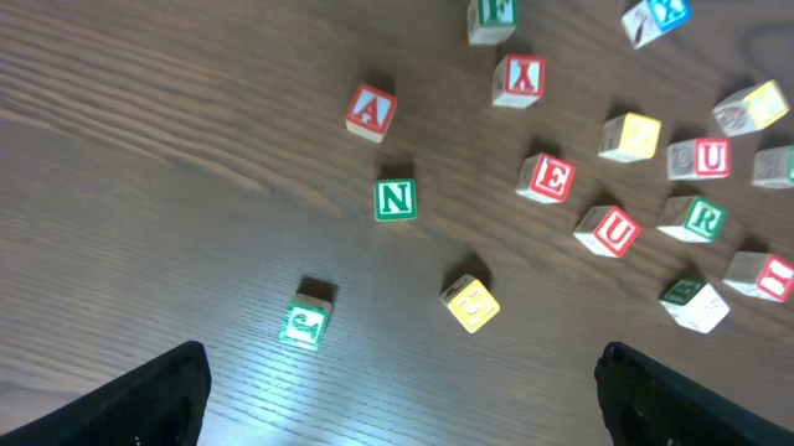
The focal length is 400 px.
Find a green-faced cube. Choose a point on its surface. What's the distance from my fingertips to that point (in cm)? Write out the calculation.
Where the fingertips would meet: pixel (395, 365), depth ≈ 9.5 cm
Green-faced cube: pixel (307, 315), depth ≈ 29.0 cm
Forward = object depth - fingertip depth = 29.0 - 9.5 = 19.5 cm
Right of the fingertips ≈ -6.6 cm
Down from the fingertips ≈ 3.3 cm
Distance = √(forward² + right² + down²) = √(19.5² + (-6.6)² + 3.3²) = 20.8 cm
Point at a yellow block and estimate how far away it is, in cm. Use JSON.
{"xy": [764, 103], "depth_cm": 32.0}
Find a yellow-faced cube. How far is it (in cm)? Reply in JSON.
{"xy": [633, 130], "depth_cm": 31.0}
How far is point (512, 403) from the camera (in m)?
0.335
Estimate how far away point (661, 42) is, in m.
0.343
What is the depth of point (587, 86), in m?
0.338
